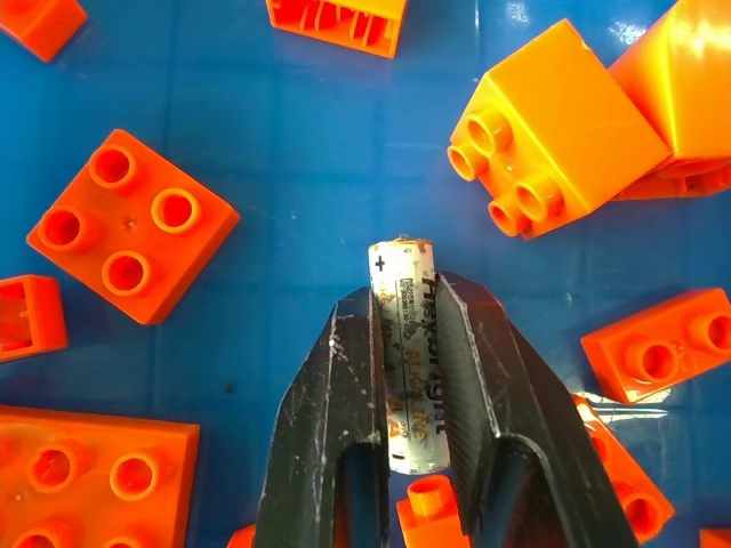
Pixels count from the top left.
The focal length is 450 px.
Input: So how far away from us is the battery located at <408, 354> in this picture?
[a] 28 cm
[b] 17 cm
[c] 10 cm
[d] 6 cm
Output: c
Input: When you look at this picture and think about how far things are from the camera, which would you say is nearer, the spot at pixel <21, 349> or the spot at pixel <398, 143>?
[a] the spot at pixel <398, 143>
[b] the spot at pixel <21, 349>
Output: b
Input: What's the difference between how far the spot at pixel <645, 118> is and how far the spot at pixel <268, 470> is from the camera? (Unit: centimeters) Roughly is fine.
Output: 3 cm.
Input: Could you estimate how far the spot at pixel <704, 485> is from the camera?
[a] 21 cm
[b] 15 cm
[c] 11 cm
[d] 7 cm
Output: c
